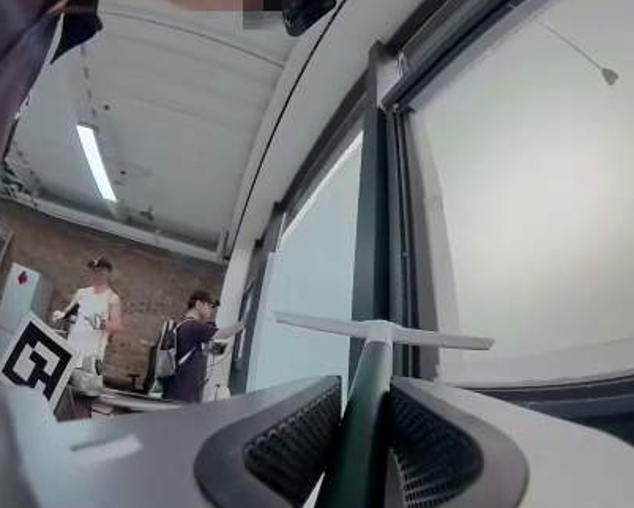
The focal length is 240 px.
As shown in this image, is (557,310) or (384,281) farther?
(384,281)

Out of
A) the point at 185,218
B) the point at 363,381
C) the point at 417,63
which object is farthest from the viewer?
the point at 185,218

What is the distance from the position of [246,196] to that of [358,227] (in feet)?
6.985

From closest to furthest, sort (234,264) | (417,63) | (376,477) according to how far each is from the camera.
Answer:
(376,477) → (417,63) → (234,264)

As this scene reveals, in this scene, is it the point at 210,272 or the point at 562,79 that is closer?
the point at 562,79

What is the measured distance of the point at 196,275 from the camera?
3344 mm

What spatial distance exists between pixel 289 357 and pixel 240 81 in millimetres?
1829

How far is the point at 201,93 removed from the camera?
5.409 ft

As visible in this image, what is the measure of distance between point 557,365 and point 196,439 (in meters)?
0.358

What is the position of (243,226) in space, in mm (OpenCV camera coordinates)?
(-857, -322, 2820)

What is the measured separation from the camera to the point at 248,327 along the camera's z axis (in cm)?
184.2

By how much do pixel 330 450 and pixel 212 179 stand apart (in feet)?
9.283

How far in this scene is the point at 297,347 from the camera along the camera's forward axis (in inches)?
38.64

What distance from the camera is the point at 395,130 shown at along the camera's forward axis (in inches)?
23.01

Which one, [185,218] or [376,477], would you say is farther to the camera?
[185,218]

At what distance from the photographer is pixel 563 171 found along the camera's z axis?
227 mm

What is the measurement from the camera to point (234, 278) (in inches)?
107.34

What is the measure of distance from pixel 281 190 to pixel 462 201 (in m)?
1.924

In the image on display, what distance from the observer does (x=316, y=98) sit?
1354 millimetres

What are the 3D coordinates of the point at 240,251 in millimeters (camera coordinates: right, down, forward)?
(-913, -32, 2881)

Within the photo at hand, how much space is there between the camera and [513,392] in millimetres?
202

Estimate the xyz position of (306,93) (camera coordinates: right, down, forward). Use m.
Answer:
(-0.097, -0.968, 1.334)

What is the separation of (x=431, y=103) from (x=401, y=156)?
0.794 ft
